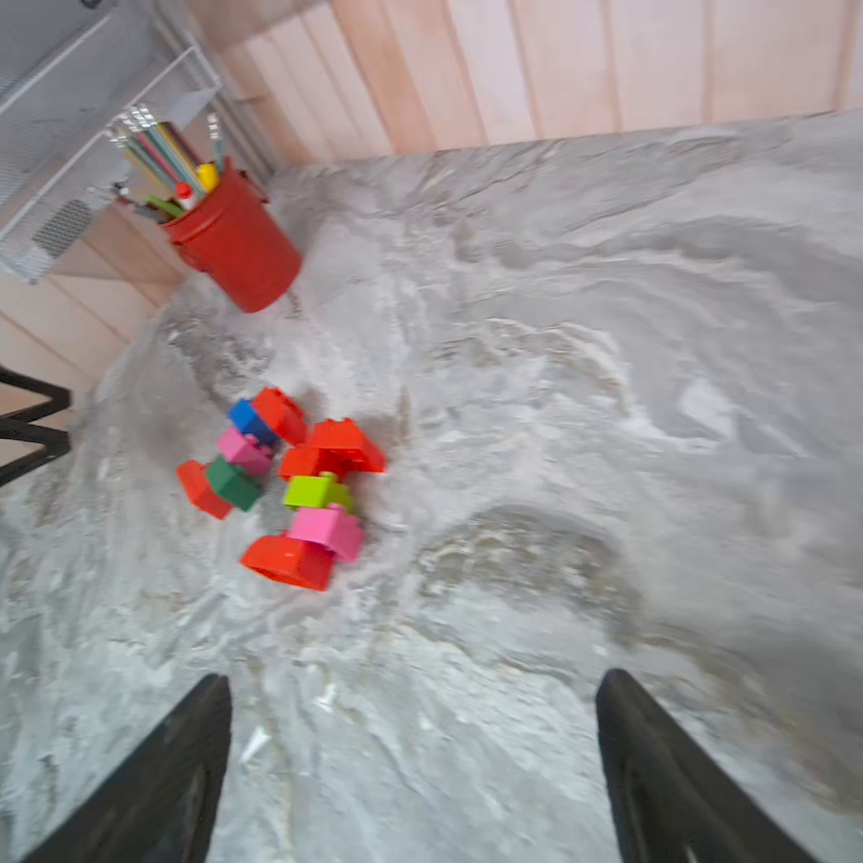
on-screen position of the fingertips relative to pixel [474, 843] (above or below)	above
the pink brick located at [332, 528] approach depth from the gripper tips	17.2 cm
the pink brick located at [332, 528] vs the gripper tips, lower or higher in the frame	higher
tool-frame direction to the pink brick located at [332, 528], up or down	down
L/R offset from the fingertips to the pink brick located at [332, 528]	5.4 cm to the left
